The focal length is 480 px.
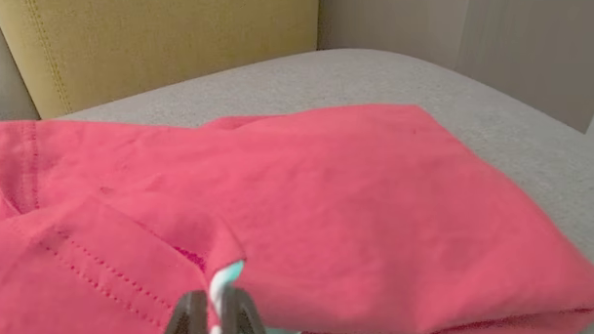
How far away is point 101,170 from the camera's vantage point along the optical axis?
0.181 meters

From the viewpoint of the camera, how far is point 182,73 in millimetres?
484

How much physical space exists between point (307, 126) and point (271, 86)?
0.144 metres

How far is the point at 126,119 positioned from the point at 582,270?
0.257 meters

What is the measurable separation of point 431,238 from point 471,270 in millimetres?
16

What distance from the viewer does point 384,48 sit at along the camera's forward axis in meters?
0.511

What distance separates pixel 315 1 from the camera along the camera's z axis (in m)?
0.540

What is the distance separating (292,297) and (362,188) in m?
0.055

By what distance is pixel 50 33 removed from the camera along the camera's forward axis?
0.416m

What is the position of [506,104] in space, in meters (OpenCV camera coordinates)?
(0.122, -0.035, 0.324)

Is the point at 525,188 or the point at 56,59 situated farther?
the point at 56,59

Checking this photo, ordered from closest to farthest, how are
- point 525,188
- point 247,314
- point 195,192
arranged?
point 247,314 → point 195,192 → point 525,188

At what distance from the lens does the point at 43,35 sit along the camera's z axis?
41.6 cm

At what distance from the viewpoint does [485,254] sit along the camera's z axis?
0.172 meters

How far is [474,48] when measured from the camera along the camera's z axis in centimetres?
45.6

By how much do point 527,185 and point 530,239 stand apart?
0.248 ft

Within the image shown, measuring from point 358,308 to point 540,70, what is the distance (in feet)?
1.503

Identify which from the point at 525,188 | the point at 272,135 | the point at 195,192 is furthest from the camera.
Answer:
the point at 525,188

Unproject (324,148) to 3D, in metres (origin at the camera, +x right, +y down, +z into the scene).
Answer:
(0.010, -0.006, 0.189)

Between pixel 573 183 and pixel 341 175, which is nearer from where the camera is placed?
pixel 341 175

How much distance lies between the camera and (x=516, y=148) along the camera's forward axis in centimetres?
27.5

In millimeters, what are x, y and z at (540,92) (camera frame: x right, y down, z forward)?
(238, -69, 547)
